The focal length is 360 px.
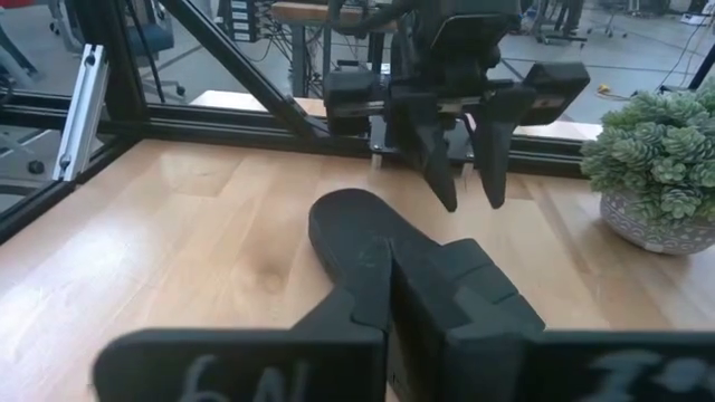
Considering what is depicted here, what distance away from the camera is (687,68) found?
340.9cm

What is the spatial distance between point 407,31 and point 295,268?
19.6 cm

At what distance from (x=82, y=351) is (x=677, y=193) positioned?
406mm

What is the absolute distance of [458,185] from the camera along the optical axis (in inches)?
15.77

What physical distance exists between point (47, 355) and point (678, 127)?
439 mm

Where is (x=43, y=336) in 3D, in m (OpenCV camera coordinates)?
(-0.192, 0.084, 0.223)

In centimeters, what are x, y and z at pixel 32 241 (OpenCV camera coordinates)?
(-25.8, 3.3, 29.0)

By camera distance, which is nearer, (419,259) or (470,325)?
(470,325)

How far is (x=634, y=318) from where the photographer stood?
0.26 metres

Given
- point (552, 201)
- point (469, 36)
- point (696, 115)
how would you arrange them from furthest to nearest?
point (552, 201) → point (696, 115) → point (469, 36)

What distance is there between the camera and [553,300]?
274 millimetres

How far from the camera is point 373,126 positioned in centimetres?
44.0

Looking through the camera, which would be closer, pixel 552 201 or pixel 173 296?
pixel 173 296

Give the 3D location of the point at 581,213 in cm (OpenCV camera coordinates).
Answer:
(23.1, 1.4, 37.2)

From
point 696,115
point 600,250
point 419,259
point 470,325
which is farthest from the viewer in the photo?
point 600,250

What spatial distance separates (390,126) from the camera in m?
0.26

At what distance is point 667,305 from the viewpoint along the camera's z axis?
0.28 metres

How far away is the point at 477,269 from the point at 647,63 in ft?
15.33

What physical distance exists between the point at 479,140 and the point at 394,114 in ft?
0.22

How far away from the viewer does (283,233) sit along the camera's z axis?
31.8 cm

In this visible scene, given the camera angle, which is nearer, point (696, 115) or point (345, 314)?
point (345, 314)

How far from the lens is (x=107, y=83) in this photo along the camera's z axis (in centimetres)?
40.7

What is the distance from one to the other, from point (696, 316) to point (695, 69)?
4394mm
